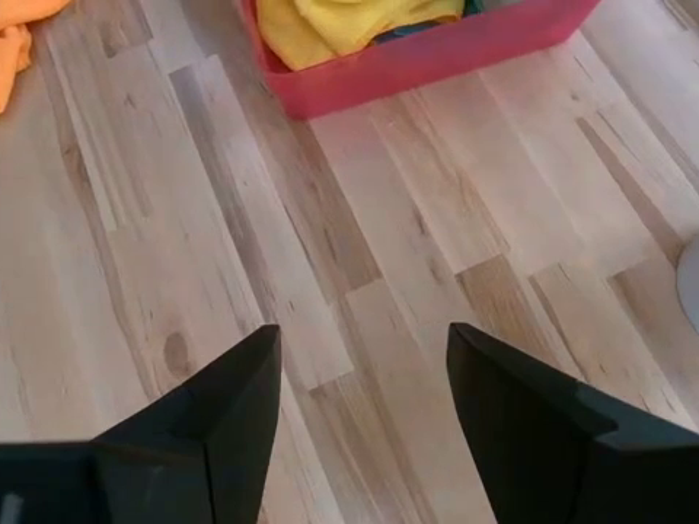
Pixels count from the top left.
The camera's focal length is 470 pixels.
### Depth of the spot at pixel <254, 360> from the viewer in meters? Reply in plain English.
Maybe 0.083 metres.

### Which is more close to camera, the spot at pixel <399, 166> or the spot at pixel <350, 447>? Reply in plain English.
The spot at pixel <350, 447>, it seems.

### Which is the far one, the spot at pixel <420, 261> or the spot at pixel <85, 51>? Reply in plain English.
The spot at pixel <85, 51>, I'd say.

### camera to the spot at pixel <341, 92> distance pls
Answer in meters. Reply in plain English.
That's 0.342 metres.

